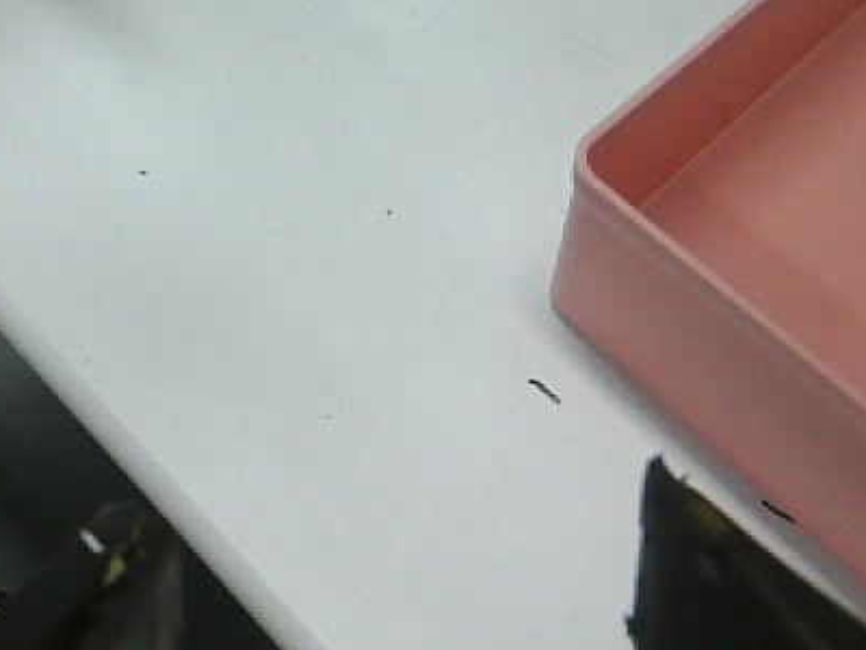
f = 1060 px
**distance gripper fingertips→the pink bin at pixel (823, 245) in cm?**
Around 40 centimetres to the pink bin at pixel (823, 245).

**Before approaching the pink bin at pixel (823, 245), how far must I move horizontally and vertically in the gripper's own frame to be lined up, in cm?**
The alignment correction needed for the pink bin at pixel (823, 245) in the tool frame is 19 centimetres right and 8 centimetres down.

